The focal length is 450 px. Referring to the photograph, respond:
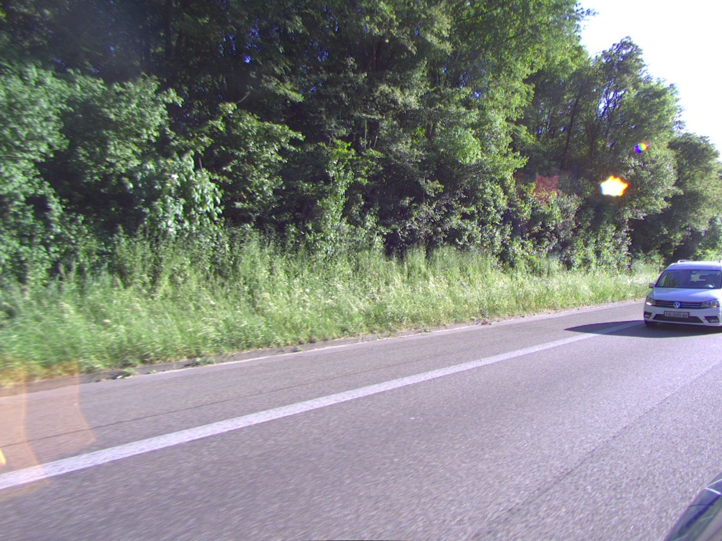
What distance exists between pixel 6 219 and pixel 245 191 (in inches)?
241

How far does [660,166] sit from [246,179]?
98.3ft

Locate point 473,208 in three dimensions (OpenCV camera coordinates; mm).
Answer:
(4961, -2668, 19853)

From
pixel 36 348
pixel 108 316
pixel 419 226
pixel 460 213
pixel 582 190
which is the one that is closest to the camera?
pixel 36 348

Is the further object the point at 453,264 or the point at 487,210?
the point at 487,210

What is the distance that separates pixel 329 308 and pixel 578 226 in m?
22.2

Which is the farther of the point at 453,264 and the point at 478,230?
the point at 478,230

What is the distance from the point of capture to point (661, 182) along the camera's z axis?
2880 centimetres

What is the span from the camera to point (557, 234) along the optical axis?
25.7 m

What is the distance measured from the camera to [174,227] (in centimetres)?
1103

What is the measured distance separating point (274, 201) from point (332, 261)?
363 cm

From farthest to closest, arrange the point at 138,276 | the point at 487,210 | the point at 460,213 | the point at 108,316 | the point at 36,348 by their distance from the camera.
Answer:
the point at 487,210
the point at 460,213
the point at 138,276
the point at 108,316
the point at 36,348

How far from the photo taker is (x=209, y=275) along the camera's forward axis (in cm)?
1145

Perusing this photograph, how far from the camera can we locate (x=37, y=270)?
9.07 m

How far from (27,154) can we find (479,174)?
15.9 metres

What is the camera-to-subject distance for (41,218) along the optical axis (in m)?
9.63

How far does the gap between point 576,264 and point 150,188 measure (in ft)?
75.6

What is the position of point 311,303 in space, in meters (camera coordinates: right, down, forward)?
(-1.19, 0.75, 10.71)

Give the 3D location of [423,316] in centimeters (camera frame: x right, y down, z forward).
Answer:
(157, 113, 1140)

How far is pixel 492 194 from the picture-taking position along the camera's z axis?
63.8 ft

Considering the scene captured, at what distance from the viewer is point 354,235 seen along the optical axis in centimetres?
1514

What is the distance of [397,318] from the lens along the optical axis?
10843 millimetres

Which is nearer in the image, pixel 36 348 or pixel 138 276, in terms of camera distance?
pixel 36 348
